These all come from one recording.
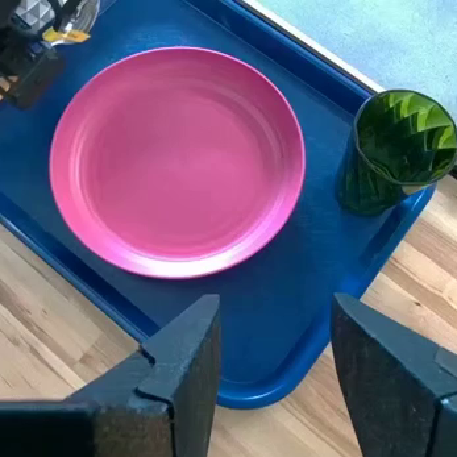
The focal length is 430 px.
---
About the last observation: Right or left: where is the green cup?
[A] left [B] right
[B] right
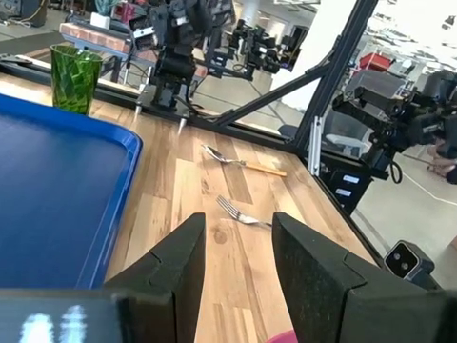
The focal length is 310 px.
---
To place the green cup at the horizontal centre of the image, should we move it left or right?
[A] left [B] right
[B] right
